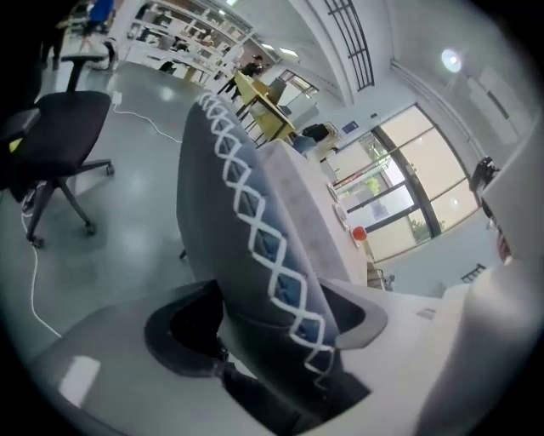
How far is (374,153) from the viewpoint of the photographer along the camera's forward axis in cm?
295.9

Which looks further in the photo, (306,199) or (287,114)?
(287,114)

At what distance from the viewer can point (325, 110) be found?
3476 mm

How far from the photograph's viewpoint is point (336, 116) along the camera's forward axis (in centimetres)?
327.9

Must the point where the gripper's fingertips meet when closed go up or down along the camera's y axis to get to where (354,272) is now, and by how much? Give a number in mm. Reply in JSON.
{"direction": "down", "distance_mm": 131}

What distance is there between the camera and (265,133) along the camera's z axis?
1.605 meters

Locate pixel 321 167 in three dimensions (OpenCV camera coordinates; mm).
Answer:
(1496, -1498, 3501)

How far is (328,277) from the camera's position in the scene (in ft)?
1.169

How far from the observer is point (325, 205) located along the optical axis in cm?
46.3

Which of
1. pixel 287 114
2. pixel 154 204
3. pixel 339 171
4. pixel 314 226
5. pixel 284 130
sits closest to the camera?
pixel 314 226

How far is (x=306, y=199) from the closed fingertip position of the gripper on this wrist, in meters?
0.316

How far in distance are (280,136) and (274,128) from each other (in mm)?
194

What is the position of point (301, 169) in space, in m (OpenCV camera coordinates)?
(0.107, -0.174, 0.431)

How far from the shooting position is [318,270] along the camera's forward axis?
37.7cm

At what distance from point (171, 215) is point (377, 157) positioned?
4687 millimetres

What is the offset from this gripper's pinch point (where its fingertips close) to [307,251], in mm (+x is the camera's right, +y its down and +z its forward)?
(109, 54, 287)

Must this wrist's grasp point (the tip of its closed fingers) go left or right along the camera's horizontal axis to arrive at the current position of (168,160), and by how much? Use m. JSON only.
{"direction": "left", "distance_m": 0.836}

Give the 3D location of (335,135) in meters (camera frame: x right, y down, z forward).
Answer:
(1.929, -2.467, 3.233)

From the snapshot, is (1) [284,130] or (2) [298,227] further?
(1) [284,130]

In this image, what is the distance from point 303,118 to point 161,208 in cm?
489.2

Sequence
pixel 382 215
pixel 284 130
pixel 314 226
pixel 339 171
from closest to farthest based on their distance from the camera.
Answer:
pixel 314 226 < pixel 284 130 < pixel 382 215 < pixel 339 171

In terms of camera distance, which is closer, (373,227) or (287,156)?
(287,156)

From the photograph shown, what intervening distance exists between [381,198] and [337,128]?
8.265 ft

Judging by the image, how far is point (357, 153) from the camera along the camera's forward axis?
326.3 centimetres

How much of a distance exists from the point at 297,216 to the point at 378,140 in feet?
15.032

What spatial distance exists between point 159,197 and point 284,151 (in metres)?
0.839

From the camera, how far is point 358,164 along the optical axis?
10.737ft
